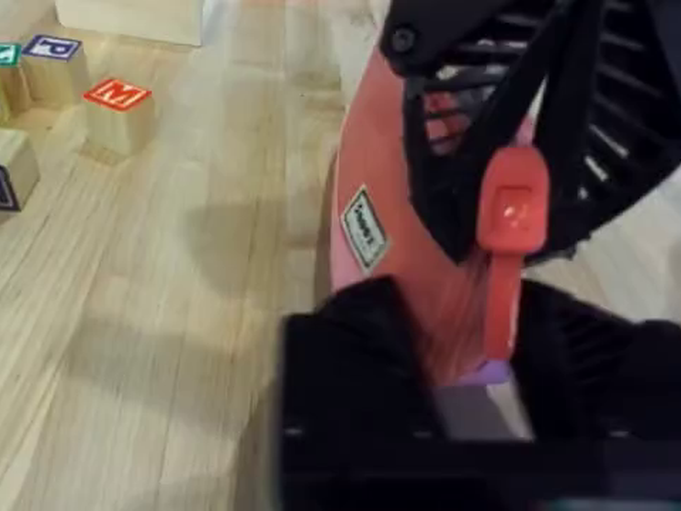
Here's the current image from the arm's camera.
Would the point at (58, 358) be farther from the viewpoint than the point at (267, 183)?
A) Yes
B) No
B
